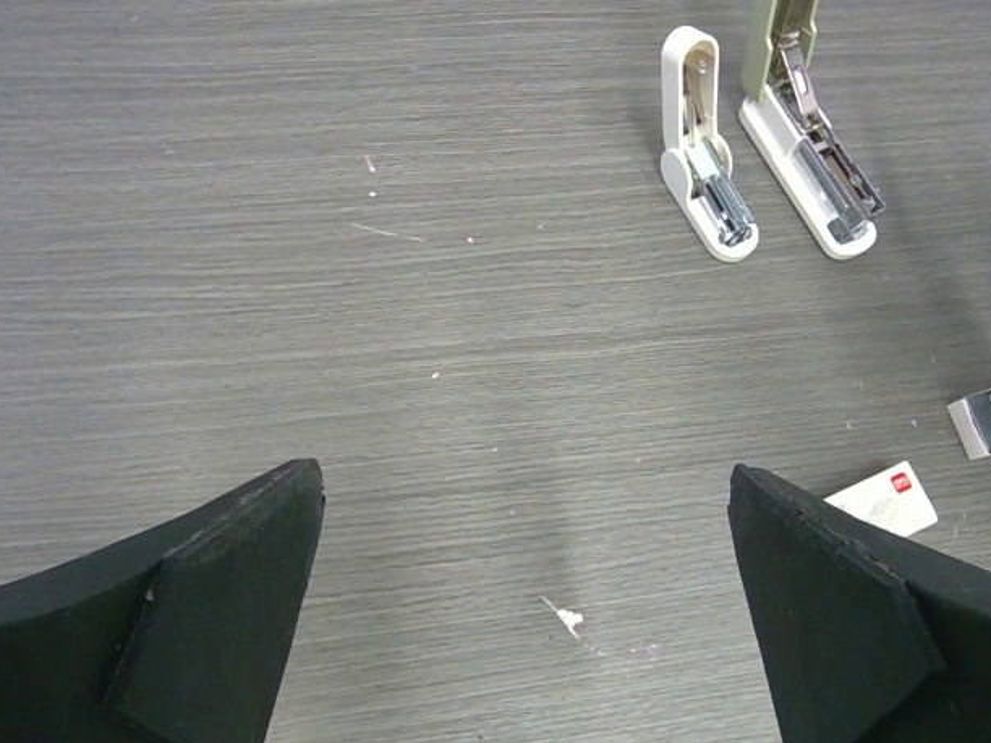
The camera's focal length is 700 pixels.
Q: left or right of the jaws: the stubby white stapler at (837,203)
[1] right
[2] left
A: [1]
Q: how far ahead of the gripper tips is the stubby white stapler at (837,203) along its axis
[1] 7.6 cm
[2] 22.1 cm
[3] 37.7 cm
[4] 13.0 cm
A: [2]
